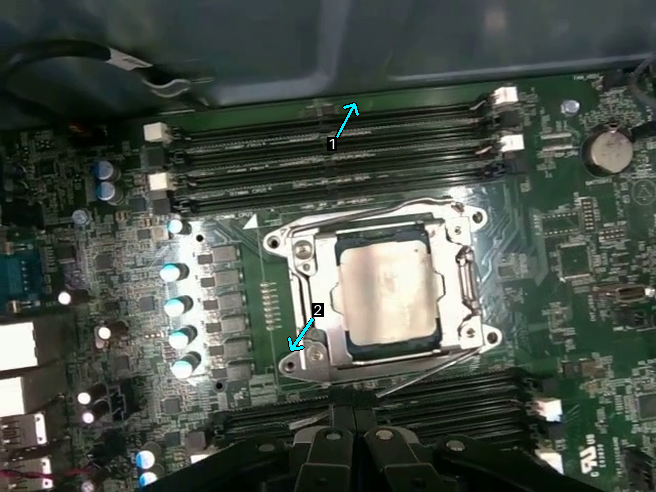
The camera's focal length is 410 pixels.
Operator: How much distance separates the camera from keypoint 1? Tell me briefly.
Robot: Roughly 187 millimetres from the viewpoint.
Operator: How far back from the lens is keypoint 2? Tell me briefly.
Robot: Somewhere near 184 millimetres.
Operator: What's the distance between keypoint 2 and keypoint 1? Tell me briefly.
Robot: ~116 millimetres
